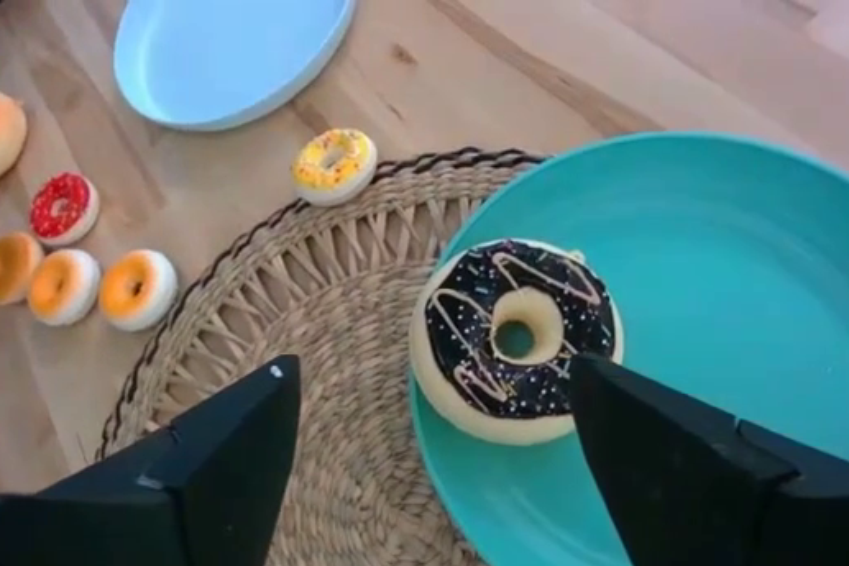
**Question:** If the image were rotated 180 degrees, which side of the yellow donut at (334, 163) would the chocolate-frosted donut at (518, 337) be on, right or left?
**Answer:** Left.

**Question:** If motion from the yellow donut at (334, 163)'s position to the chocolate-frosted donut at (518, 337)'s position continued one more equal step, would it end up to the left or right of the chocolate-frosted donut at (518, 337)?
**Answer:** Right.

